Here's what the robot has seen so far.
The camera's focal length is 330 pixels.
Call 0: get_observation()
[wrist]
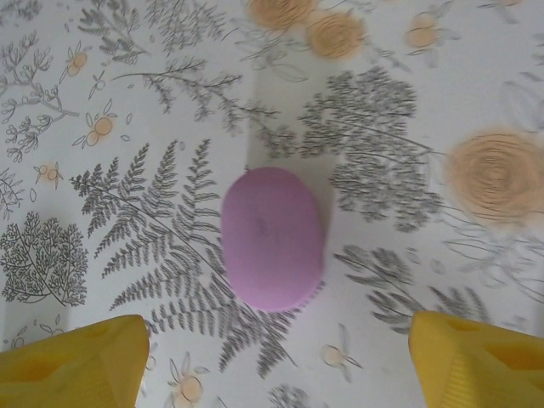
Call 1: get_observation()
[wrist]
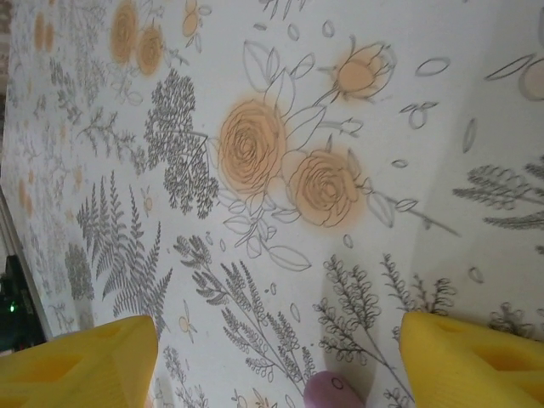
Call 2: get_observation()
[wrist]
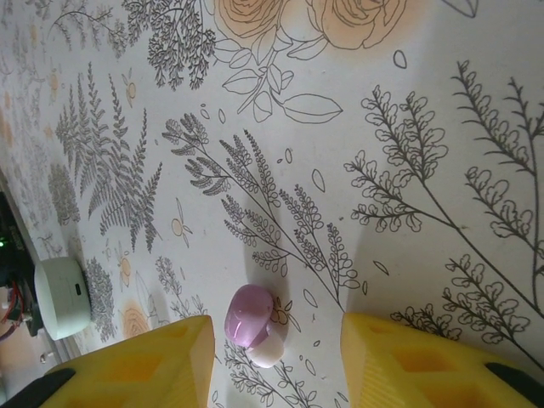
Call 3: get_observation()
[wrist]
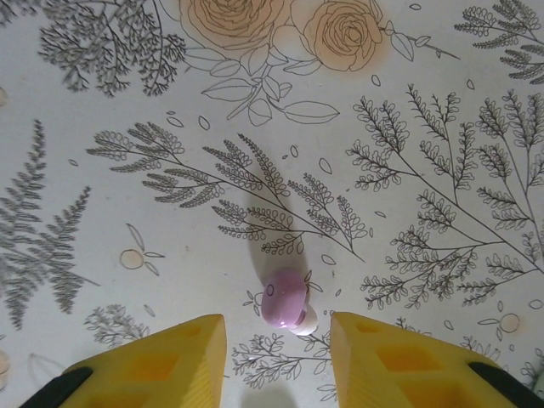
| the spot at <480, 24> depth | 0.124 metres |
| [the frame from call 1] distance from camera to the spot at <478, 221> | 0.085 metres |
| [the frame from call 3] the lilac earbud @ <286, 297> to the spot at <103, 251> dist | 0.071 metres |
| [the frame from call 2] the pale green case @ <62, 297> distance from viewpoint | 0.232 metres |
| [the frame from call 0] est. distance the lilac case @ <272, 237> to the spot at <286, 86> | 0.087 metres |
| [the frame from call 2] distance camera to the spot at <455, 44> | 0.069 metres |
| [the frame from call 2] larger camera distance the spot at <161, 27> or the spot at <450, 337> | the spot at <161, 27> |
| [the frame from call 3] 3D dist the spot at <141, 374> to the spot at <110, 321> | 0.068 metres |
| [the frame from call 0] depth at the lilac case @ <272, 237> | 0.133 metres |
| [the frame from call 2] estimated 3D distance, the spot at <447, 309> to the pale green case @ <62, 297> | 0.250 metres |
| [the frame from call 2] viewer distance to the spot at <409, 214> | 0.080 metres |
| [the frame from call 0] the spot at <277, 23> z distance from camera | 0.187 metres |
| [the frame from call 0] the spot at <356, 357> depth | 0.138 metres |
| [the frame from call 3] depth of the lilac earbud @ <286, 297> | 0.119 metres |
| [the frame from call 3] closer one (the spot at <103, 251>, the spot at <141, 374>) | the spot at <141, 374> |
